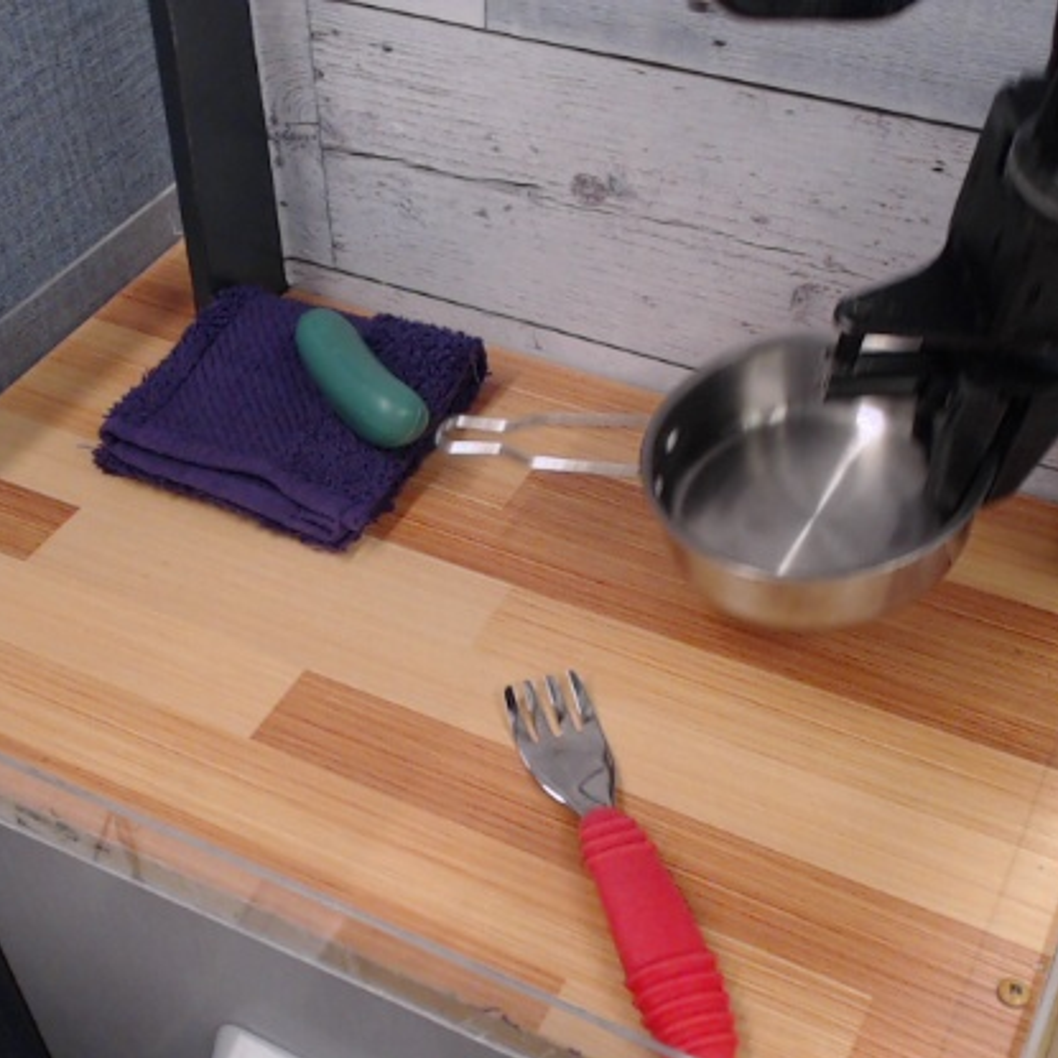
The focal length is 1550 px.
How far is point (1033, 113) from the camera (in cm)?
38.0
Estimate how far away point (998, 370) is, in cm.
41.5
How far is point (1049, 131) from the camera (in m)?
0.36
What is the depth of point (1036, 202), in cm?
36.0
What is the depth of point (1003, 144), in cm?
38.5
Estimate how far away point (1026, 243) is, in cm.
37.3
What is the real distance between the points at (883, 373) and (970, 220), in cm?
4.5
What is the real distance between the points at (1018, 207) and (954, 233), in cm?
4.1
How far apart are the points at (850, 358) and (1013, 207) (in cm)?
5.5
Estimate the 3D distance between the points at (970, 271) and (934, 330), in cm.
2.6
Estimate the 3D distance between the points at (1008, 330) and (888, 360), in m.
0.03
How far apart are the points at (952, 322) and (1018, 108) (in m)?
0.05
